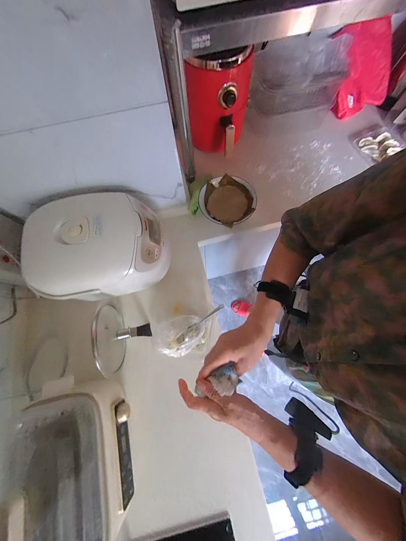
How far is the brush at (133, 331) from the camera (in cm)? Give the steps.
Opposite edges: (115, 335), (151, 329)
True span across the line of sight ≈ 10.2 cm
Span in the image = √((151 − 115)² + (335 − 329)²) = 36 px
Focal length ≈ 190 px
Depth = focal length × true span / span in the image = 190 × 10.2 / 36 = 53.8 cm
